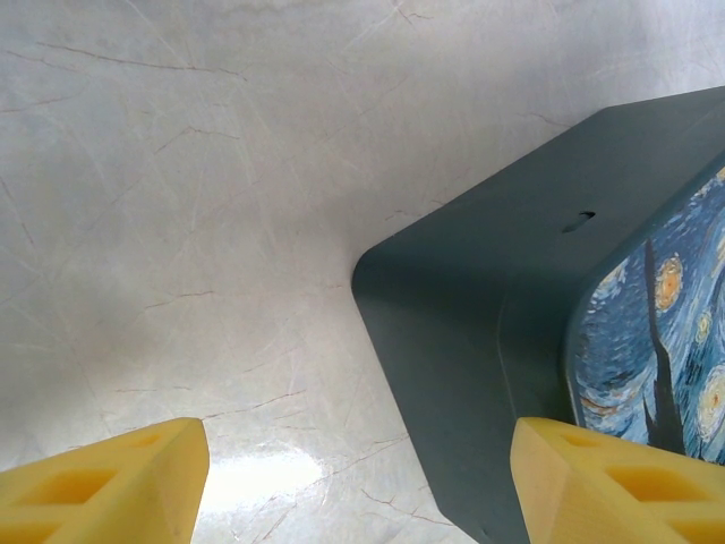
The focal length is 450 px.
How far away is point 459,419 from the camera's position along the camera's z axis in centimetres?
12.3

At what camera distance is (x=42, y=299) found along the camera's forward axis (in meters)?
0.10

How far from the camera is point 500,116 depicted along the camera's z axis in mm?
170

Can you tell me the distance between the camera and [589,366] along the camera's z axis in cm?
8.6

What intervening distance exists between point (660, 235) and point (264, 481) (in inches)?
4.85

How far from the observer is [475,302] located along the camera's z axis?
9.7 cm

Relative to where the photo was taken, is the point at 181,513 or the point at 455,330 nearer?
the point at 181,513

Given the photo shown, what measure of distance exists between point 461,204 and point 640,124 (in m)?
0.07

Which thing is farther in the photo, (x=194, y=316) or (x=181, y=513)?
(x=194, y=316)

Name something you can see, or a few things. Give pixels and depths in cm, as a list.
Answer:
- pale marbled table (169, 227): 11.0 cm

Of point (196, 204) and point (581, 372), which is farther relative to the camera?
point (196, 204)

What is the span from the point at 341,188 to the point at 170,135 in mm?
50

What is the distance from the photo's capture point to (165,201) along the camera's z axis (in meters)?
0.11

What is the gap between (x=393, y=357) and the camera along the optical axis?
14.0cm

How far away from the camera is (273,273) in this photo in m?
0.13

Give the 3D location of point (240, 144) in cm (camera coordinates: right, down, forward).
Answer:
(-3.0, -3.4, 11.7)

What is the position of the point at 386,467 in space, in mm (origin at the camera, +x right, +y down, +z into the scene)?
(11, 71, 161)

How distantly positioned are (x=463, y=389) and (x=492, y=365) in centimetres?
1.8
